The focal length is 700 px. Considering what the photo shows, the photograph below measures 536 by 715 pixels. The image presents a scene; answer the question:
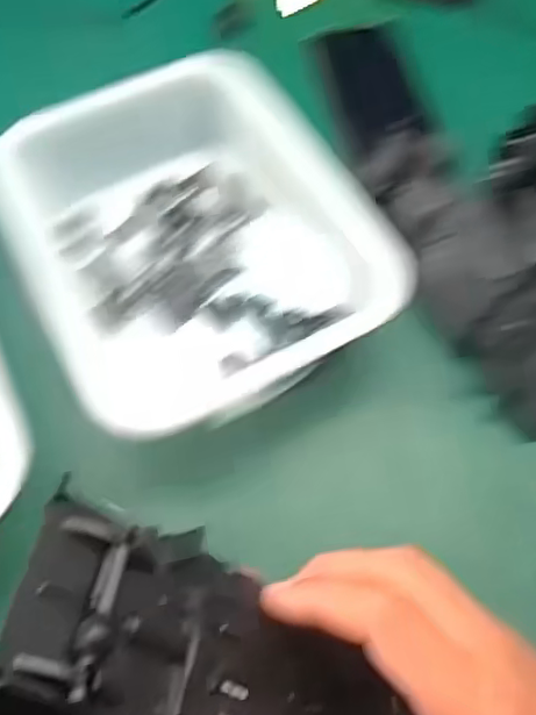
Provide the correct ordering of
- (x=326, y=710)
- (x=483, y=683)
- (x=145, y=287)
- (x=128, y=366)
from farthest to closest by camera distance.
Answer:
(x=145, y=287) → (x=128, y=366) → (x=326, y=710) → (x=483, y=683)

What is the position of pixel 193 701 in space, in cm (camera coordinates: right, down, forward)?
(-2.3, 10.5, 21.6)

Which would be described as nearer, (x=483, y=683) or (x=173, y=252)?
(x=483, y=683)

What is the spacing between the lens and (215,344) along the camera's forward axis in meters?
0.435

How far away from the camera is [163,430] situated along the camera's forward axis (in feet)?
1.296

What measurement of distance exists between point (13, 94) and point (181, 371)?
559 millimetres

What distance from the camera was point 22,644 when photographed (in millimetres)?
189

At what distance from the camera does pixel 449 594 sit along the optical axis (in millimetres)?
244

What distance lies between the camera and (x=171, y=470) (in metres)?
0.392

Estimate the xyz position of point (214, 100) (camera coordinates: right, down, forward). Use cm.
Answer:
(-3.9, -18.3, 49.0)

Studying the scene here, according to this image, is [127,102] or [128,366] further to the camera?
[127,102]

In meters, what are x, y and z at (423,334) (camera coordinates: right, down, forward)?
(0.094, -0.014, 0.423)

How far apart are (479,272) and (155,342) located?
202mm

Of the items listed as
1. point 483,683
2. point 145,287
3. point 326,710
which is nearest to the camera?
point 483,683

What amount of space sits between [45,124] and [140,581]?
34.5 centimetres

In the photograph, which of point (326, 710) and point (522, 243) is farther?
point (522, 243)

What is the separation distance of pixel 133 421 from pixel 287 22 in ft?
1.352

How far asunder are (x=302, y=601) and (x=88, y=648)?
0.077 metres

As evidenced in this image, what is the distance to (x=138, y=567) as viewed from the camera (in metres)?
0.225

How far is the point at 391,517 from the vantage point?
39.9 centimetres

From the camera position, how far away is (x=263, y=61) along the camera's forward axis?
624mm

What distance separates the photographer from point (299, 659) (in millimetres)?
254

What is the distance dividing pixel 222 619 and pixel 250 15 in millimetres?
547
